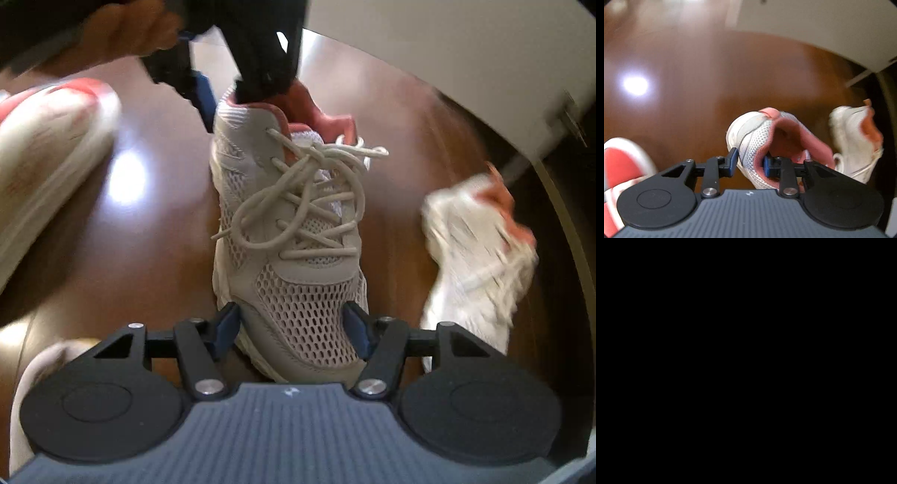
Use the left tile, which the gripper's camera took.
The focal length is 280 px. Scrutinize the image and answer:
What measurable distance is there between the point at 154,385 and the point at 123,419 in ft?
0.043

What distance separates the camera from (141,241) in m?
0.180

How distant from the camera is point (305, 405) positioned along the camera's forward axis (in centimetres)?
5.3

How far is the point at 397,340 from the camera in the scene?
8.1 centimetres

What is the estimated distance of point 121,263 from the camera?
168 millimetres

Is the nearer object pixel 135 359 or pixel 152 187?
pixel 135 359

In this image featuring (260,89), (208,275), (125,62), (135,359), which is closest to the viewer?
(135,359)

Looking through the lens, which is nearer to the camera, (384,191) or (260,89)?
(260,89)

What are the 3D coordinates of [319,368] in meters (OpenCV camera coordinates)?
(0.008, 0.057, 0.121)

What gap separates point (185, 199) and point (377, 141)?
0.255 meters

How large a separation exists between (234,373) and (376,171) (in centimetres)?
25.7

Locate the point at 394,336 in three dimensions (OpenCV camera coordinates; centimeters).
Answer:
(3.1, 2.9, 8.4)

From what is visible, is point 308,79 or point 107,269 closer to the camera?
point 107,269

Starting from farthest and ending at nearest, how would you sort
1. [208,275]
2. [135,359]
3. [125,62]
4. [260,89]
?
[125,62], [208,275], [260,89], [135,359]

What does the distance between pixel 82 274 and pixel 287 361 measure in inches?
6.25

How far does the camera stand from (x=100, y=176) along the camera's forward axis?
19.2 cm

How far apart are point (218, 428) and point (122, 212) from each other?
20.1cm

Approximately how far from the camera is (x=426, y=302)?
23.7 centimetres

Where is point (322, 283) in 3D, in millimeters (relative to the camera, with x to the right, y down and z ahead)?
(10, 16, 128)

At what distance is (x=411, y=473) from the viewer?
0.032 metres

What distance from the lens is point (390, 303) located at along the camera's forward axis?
22.3cm

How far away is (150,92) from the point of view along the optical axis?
0.873 ft

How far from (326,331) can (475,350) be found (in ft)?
0.235
